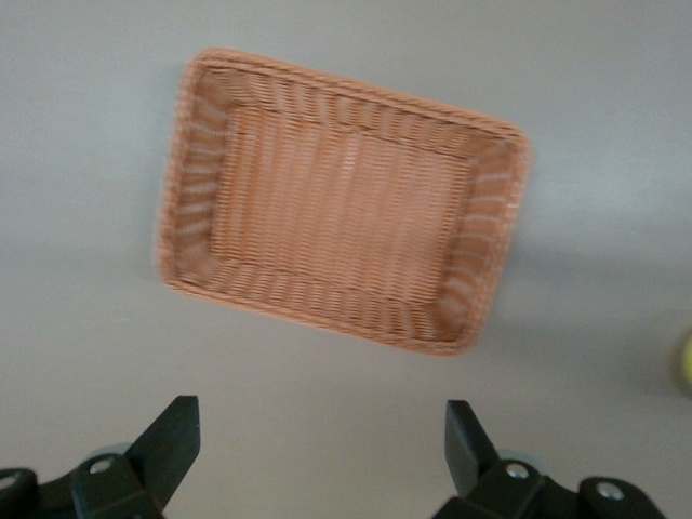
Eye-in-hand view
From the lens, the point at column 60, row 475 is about 53.7 centimeters away.
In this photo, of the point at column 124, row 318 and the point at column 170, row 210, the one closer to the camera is the point at column 170, row 210.
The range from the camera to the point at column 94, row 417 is 52.3 centimeters.
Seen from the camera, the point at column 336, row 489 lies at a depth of 54.0 centimeters.
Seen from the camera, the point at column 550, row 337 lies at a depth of 50.3 centimeters.
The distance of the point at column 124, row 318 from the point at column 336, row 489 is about 34.2 centimeters.
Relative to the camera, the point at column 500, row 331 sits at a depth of 50.2 centimeters.
